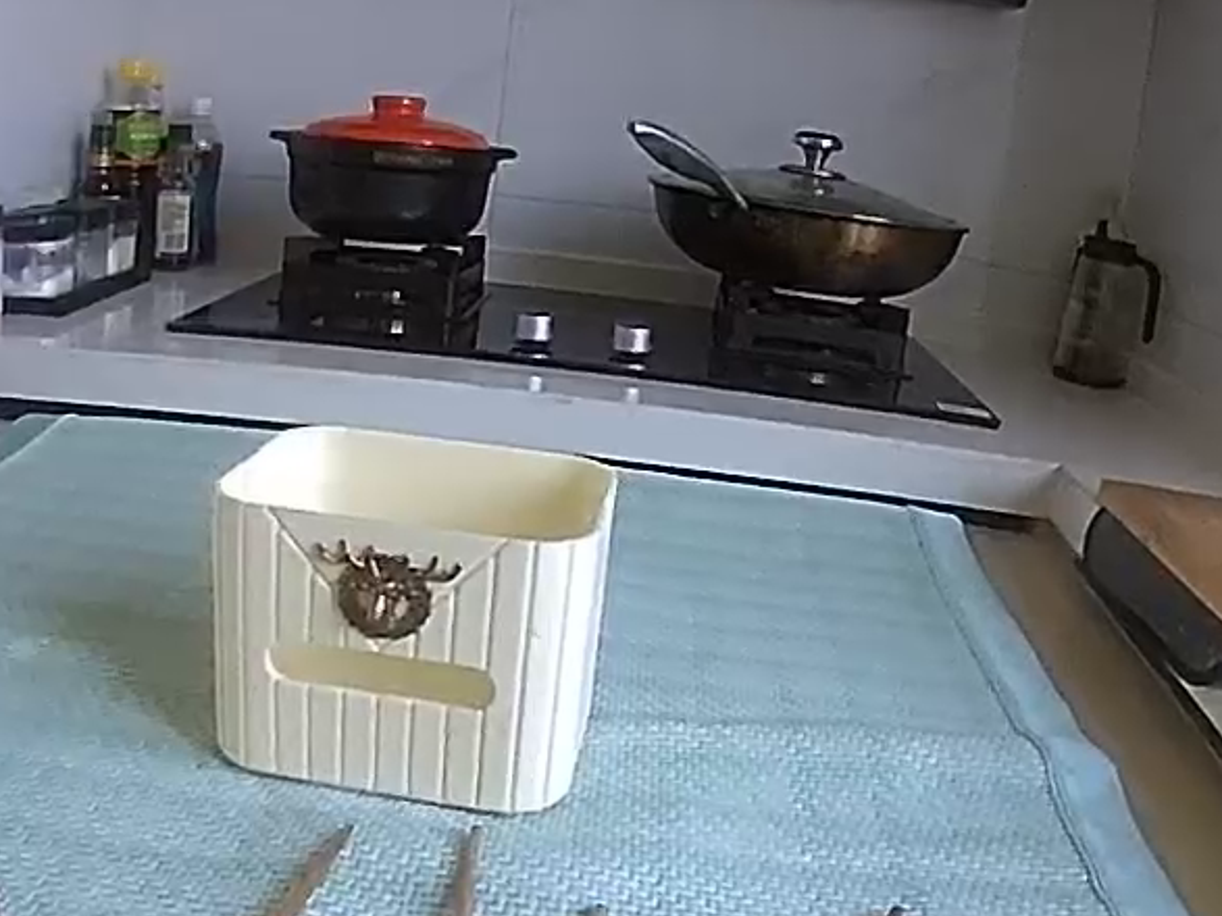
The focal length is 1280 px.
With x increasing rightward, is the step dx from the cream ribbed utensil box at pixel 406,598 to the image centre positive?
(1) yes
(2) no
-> (1)
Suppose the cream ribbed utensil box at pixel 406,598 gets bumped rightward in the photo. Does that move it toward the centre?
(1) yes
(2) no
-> (1)
